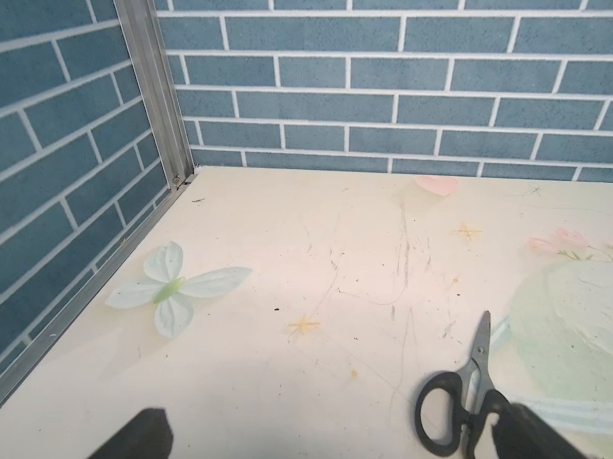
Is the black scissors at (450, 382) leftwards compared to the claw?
No.
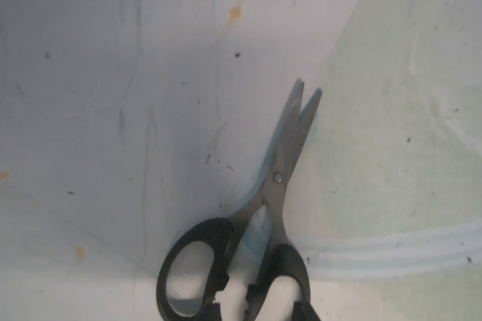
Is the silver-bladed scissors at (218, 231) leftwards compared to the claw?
Yes.
